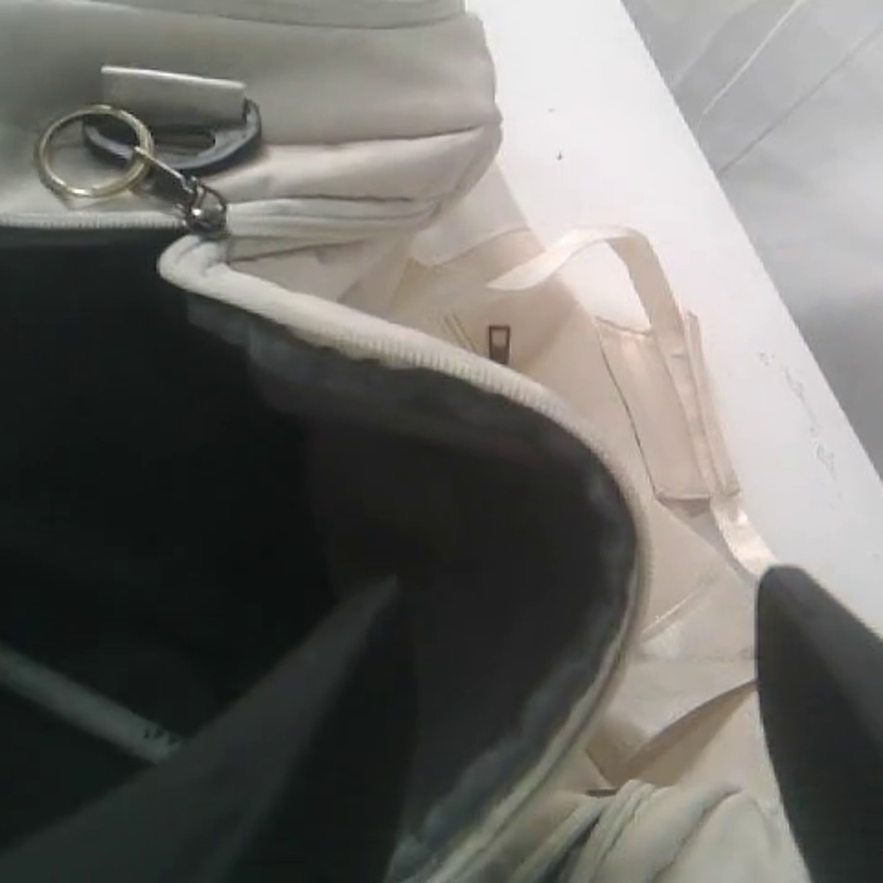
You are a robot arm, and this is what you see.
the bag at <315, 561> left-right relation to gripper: left
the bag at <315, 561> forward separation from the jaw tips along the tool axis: 0.21 meters
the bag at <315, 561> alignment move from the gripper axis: left by 0.10 meters, down by 0.11 meters
